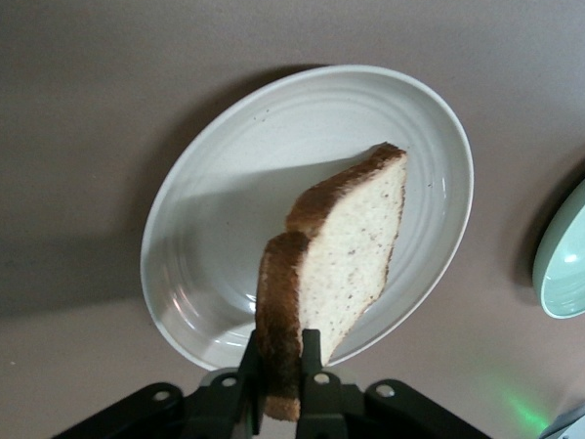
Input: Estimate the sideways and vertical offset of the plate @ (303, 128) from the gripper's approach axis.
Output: 7 millimeters to the right, then 100 millimeters up.
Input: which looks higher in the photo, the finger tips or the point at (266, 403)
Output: The finger tips.
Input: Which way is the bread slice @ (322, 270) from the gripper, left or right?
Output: Right.
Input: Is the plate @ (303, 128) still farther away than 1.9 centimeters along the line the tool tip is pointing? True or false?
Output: True.
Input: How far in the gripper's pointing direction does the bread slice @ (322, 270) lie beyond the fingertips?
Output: Approx. 8 millimeters.
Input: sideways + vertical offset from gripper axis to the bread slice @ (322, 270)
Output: 16 millimeters to the right, then 34 millimeters up.
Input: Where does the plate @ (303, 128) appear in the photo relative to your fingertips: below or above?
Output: Above.
